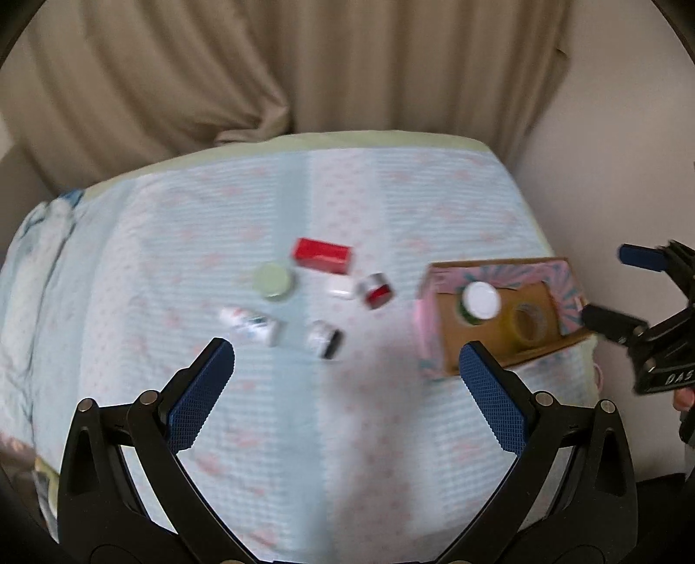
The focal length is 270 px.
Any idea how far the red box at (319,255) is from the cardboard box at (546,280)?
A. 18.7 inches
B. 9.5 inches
A
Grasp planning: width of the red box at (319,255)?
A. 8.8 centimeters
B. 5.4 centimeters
B
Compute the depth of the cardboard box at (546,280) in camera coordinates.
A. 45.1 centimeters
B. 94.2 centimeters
A
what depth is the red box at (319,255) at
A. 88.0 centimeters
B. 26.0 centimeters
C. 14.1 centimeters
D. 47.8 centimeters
D
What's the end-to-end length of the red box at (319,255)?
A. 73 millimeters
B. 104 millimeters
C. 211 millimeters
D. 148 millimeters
B
